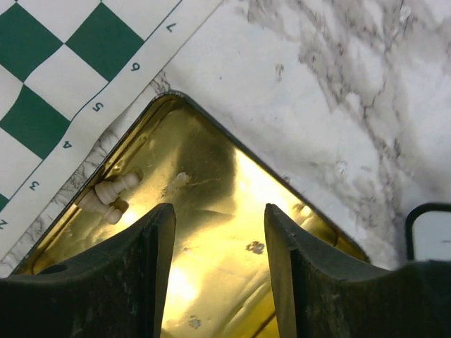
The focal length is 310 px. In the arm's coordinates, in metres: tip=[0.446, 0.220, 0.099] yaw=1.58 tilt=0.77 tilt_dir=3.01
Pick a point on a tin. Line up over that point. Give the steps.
Tin: pixel (225, 176)
Spot straight below the gripper: (209, 185)
Error right in the image ≈ 0.012 m
Error up in the image ≈ 0.007 m
Image right, in the arm's axes = (cos(yaw), sin(yaw)) = (cos(1.58), sin(1.58)) = (-0.009, 1.000)
Image up, in the arm's axes = (-sin(yaw), cos(yaw)) = (-1.000, -0.009)
Move = error right · image right + error up · image up = 0.012 · (-0.009, 1.000) + 0.007 · (-1.000, -0.009) = (-0.007, 0.012) m
Goal = tip + move = (0.446, 0.220) + (-0.007, 0.012) = (0.439, 0.232) m
Length of the move = √((-0.007)² + 0.012²) = 0.014 m
Lined up before the move (within 0.02 m)? 0.014 < 0.02, so yes
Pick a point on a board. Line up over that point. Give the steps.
Board: pixel (7, 84)
Spot straight below the gripper: (209, 185)
Error right in the image ≈ -0.131 m
Error up in the image ≈ 0.071 m
Image right, in the arm's axes = (cos(yaw), sin(yaw)) = (cos(1.58), sin(1.58)) = (-0.009, 1.000)
Image up, in the arm's axes = (-sin(yaw), cos(yaw)) = (-1.000, -0.009)
Move = error right · image right + error up · image up = -0.131 · (-0.009, 1.000) + 0.071 · (-1.000, -0.009) = (-0.070, -0.132) m
Goal = tip + move = (0.446, 0.220) + (-0.070, -0.132) = (0.376, 0.088) m
Length of the move = √((-0.070)² + (-0.132)²) = 0.149 m
Lined up before the move (within 0.02 m)? 0.149 ≥ 0.02, so no
